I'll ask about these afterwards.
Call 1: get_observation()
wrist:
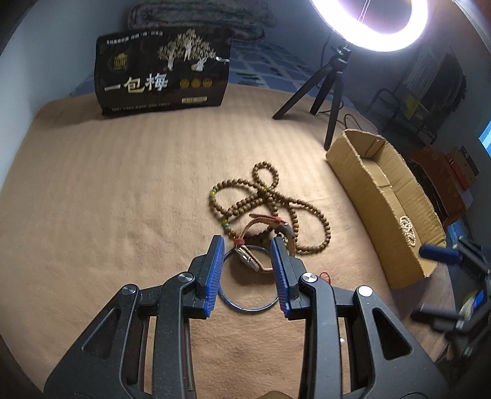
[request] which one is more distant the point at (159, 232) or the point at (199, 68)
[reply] point at (199, 68)
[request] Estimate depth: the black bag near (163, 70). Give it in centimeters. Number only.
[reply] 23.8
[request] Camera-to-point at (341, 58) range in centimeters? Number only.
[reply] 23.5
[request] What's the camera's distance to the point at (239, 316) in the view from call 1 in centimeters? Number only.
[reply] 14.7
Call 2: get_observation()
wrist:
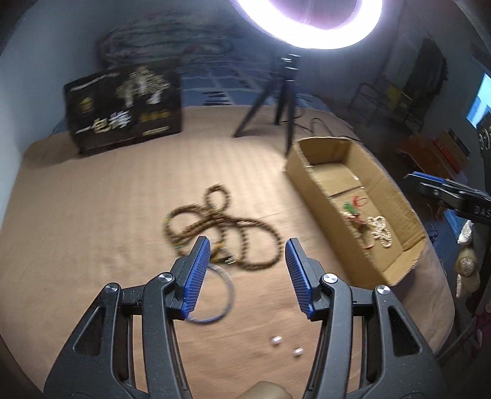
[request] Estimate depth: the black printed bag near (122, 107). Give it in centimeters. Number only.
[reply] 25.8
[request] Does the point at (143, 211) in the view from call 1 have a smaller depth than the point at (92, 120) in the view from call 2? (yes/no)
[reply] Yes.
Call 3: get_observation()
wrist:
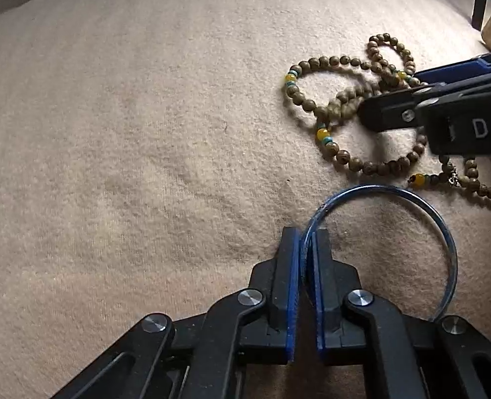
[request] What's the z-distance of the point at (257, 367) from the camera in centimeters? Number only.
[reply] 9.8
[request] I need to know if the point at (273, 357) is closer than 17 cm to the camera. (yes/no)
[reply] Yes.
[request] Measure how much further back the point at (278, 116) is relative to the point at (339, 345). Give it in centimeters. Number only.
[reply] 7.4
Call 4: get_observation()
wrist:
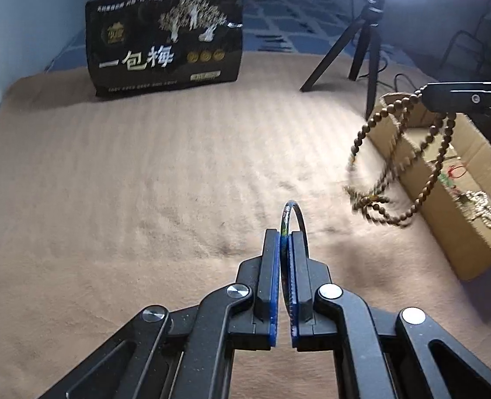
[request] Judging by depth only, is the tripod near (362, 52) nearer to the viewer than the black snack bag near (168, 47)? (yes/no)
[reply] No.
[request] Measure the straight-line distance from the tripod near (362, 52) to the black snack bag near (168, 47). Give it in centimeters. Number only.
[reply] 31.9
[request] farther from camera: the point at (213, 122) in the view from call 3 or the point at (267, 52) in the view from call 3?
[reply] point at (267, 52) in the view from call 3
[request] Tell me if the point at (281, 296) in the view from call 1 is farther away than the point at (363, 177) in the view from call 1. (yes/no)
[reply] No.
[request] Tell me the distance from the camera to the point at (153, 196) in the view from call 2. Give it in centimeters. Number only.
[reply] 25.1
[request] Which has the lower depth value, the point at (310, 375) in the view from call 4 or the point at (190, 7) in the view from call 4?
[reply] point at (310, 375) in the view from call 4
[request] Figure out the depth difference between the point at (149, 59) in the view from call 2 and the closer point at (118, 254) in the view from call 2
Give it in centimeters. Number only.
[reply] 48.6
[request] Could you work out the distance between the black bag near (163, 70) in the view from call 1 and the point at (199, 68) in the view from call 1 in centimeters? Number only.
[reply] 6.1
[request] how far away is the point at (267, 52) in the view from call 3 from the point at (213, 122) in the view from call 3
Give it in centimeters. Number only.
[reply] 6.1
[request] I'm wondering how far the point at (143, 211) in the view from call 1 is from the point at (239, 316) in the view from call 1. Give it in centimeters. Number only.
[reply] 14.6
